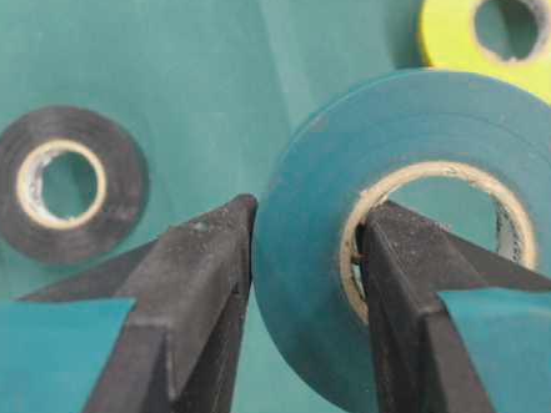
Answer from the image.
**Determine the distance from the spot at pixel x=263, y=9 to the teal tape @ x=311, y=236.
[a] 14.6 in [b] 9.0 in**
[b] 9.0 in

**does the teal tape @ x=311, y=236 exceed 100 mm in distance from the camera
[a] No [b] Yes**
[b] Yes

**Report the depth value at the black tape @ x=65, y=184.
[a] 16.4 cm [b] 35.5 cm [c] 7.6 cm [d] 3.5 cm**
[b] 35.5 cm

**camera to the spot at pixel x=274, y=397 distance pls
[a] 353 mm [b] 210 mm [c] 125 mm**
[a] 353 mm

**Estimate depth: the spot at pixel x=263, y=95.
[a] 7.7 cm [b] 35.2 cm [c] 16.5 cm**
[b] 35.2 cm

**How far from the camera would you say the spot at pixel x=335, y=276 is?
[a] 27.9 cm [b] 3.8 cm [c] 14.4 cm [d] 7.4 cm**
[c] 14.4 cm

